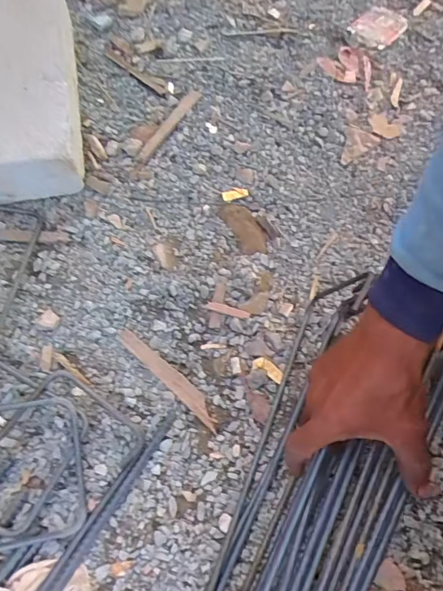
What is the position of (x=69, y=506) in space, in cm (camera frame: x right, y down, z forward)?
(-15.1, 20.9, 45.3)

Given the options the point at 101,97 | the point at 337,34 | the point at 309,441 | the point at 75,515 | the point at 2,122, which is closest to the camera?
the point at 309,441

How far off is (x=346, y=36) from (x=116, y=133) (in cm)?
45.6

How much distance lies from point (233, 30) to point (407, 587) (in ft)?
2.770

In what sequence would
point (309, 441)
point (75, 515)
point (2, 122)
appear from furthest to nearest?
point (2, 122), point (75, 515), point (309, 441)

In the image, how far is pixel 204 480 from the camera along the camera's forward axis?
0.475 m

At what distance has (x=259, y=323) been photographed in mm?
555

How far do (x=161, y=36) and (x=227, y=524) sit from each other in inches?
29.90

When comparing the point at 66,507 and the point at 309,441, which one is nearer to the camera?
the point at 309,441

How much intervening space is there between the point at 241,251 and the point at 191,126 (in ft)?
0.755

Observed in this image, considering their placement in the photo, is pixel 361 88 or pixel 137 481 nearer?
pixel 137 481

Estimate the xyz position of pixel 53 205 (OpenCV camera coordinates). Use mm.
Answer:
(-227, -121, 616)

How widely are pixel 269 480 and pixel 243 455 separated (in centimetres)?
3.7

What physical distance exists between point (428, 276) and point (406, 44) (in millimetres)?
679

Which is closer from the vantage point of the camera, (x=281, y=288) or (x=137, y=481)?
(x=137, y=481)

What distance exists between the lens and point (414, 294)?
319 mm

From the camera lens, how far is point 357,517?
0.353 meters

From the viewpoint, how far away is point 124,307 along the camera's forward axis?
1.816 ft

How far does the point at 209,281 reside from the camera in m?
0.573

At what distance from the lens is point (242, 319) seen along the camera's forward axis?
21.72 inches

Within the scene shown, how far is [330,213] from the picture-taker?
2.068ft

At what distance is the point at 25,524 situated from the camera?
44.3 cm

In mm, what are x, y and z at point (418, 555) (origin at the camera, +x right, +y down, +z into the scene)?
(198, 261, 458)
